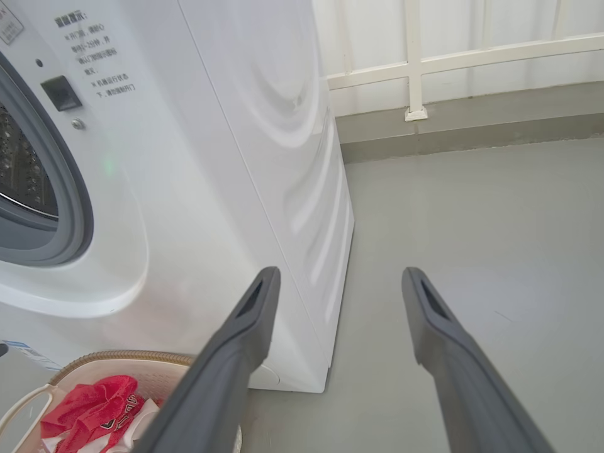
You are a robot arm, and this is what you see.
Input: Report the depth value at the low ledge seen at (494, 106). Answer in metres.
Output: I'd say 1.01 m.
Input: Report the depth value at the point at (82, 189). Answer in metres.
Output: I'd say 0.31 m.
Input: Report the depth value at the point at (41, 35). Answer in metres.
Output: I'd say 0.20 m.
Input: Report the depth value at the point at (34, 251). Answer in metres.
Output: I'd say 0.40 m.
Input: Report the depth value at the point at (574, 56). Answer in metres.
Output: I'd say 0.97 m.
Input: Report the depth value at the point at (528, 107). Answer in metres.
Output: I'd say 0.94 m.
